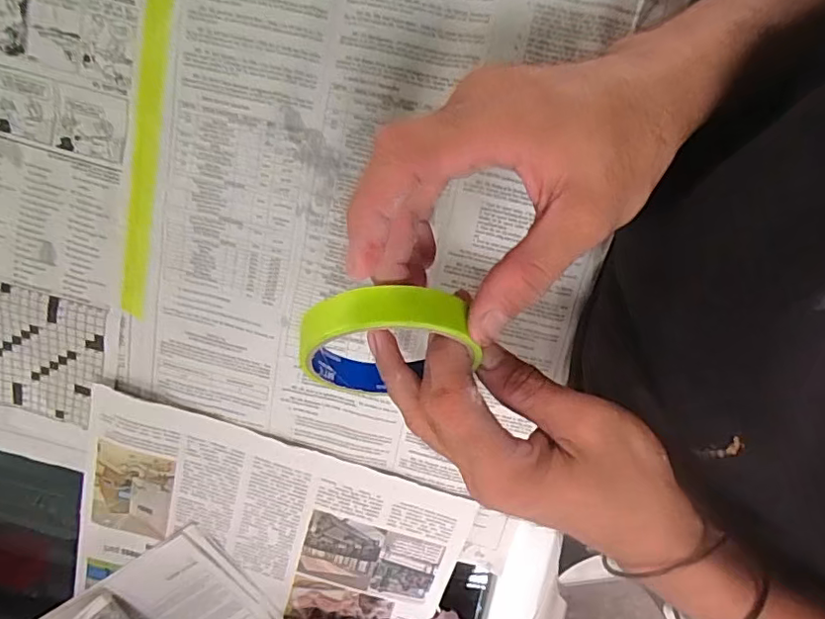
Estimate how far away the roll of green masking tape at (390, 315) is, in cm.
26.6
